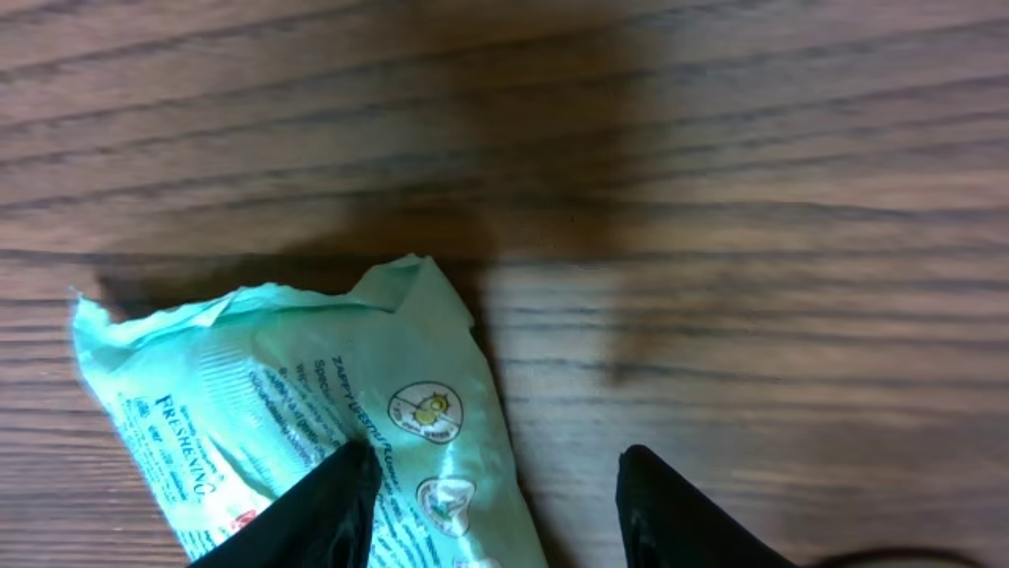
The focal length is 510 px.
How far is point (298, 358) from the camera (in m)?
0.088
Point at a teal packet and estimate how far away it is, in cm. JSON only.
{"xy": [275, 371], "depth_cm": 8.9}
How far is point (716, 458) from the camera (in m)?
0.115
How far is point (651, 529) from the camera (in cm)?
7.5
